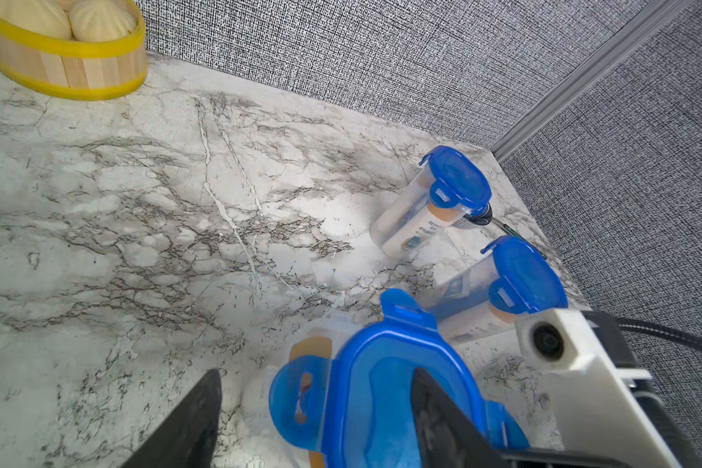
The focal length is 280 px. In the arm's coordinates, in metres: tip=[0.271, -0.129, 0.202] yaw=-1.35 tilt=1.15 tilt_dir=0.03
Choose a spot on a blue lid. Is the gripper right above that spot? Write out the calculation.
Blue lid: at (364, 434)
Spot straight below the gripper: (263, 400)
Gap right in the image ~ 0.037 m
Gap up in the image ~ -0.012 m
Image right, in the arm's axes = (cos(yaw), sin(yaw)) = (cos(-1.35), sin(-1.35)) = (0.219, -0.976)
Image up, in the arm's axes = (-sin(yaw), cos(yaw)) = (0.976, 0.219)
Move = gap right * image right + gap up * image up = 0.037 * (0.219, -0.976) + (-0.012) * (0.976, 0.219) = (-0.004, -0.039) m
Goal = tip + move = (0.271, -0.129) + (-0.004, -0.039) = (0.267, -0.168) m
Length of the move = sqrt((-0.004)**2 + (-0.039)**2) = 0.039 m
Lined up (within 0.02 m)? 0.039 >= 0.02, so no
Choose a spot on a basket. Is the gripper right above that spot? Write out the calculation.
Basket: at (66, 69)
Spot straight below the gripper: (263, 400)
Gap right in the image ~ -0.226 m
Gap up in the image ~ 0.291 m
Image right, in the arm's axes = (cos(yaw), sin(yaw)) = (cos(-1.35), sin(-1.35)) = (0.219, -0.976)
Image up, in the arm's axes = (-sin(yaw), cos(yaw)) = (0.976, 0.219)
Move = gap right * image right + gap up * image up = -0.226 * (0.219, -0.976) + 0.291 * (0.976, 0.219) = (0.235, 0.284) m
Goal = tip + move = (0.271, -0.129) + (0.235, 0.284) = (0.506, 0.155) m
Length of the move = sqrt(0.235**2 + 0.284**2) = 0.369 m
Lined up (within 0.02 m)? 0.369 >= 0.02, so no
